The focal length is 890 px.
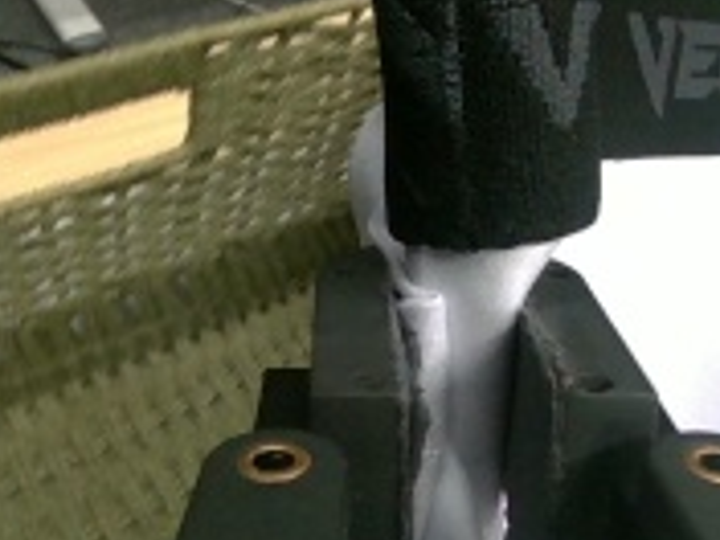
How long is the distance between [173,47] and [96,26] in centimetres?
127.4

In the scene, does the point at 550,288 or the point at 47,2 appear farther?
the point at 47,2

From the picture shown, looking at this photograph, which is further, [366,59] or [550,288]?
[366,59]

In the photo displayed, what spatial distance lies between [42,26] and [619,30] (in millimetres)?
1517

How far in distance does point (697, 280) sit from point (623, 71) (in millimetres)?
299

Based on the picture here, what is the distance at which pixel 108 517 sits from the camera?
0.30 m

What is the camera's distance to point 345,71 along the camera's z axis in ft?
1.10

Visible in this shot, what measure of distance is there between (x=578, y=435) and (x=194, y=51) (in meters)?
0.23

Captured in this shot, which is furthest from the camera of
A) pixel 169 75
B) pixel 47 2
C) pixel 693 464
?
pixel 47 2

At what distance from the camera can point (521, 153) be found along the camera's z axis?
0.270 feet

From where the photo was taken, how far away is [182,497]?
0.31 meters

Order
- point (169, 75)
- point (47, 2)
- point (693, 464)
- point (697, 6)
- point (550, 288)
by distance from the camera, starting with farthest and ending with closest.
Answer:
point (47, 2), point (169, 75), point (697, 6), point (550, 288), point (693, 464)

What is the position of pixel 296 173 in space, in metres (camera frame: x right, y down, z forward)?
(-0.026, -0.039, 0.364)

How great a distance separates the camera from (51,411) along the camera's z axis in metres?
0.32

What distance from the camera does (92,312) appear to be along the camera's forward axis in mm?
347

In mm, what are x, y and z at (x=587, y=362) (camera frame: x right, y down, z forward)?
(21, 8, 81)

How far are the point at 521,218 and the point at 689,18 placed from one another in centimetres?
8.0

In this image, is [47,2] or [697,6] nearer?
[697,6]

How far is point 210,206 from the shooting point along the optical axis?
349 millimetres

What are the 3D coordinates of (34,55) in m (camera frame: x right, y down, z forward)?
(-0.528, -0.349, 1.441)

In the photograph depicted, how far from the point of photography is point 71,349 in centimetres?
33.7

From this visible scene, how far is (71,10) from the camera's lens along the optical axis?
1463 millimetres

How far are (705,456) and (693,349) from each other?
33.4 cm
